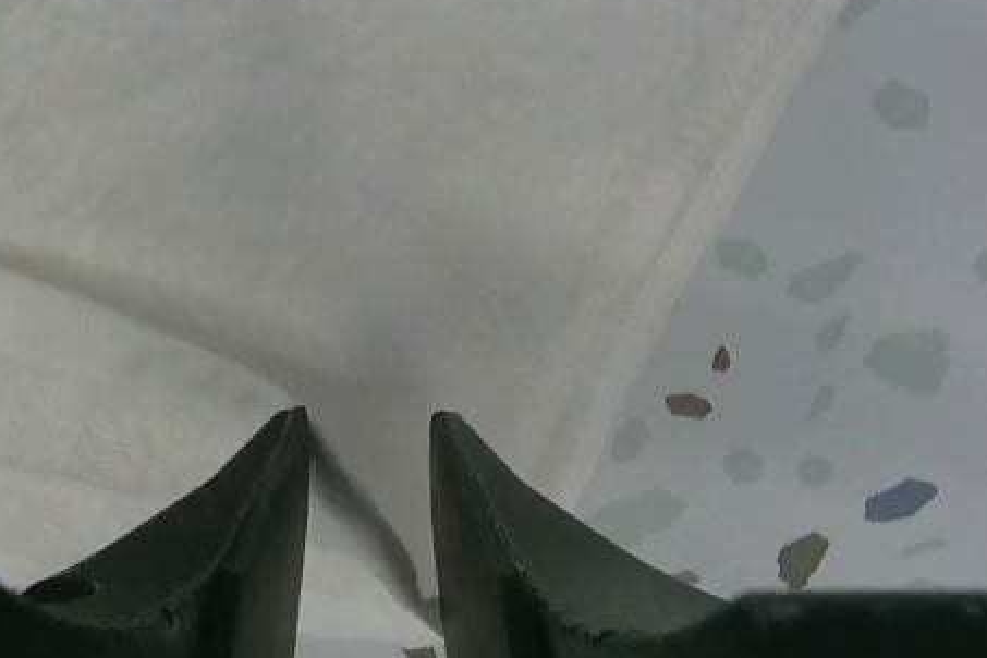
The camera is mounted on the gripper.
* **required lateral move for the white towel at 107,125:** left
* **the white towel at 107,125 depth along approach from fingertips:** 0.037m
